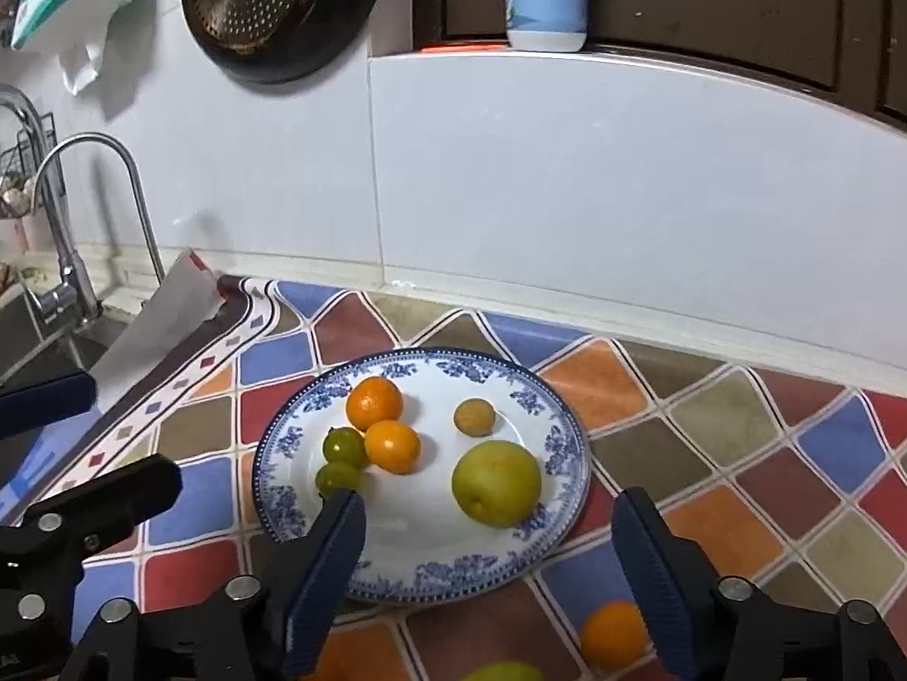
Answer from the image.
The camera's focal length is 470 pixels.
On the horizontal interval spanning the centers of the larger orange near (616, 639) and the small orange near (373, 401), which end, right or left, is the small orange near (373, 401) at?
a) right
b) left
b
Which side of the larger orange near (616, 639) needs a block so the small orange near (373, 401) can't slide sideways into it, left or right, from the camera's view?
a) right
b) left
b
